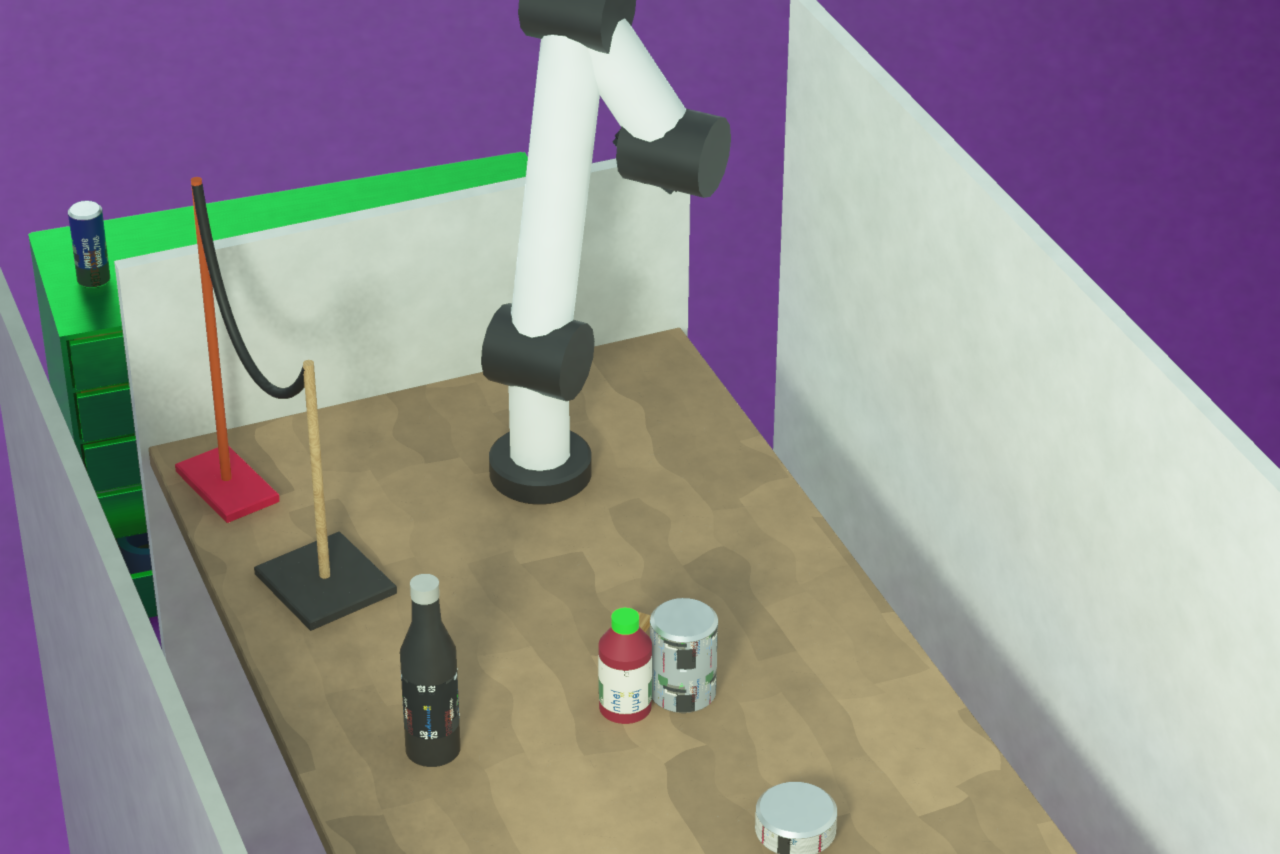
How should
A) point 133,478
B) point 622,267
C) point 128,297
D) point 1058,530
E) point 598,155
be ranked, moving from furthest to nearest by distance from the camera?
point 598,155 → point 133,478 → point 622,267 → point 128,297 → point 1058,530

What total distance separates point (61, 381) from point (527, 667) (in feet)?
5.211

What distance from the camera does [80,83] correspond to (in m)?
6.100

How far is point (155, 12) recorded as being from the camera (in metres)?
6.365

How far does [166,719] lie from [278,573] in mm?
646

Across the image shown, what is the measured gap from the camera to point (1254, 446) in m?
2.796

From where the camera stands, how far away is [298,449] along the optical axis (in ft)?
11.656

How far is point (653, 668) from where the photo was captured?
10.299ft

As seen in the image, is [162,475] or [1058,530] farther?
[162,475]

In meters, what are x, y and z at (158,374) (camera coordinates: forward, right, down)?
(3.502, -0.590, -0.064)

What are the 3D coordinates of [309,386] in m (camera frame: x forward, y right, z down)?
(3.163, -0.366, -0.045)

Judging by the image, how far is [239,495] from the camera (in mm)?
3451

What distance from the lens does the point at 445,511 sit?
11.322 feet

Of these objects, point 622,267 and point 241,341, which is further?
point 622,267

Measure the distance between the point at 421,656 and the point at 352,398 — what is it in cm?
70.8

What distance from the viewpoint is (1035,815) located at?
302.6cm

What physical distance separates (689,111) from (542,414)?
16.00 inches
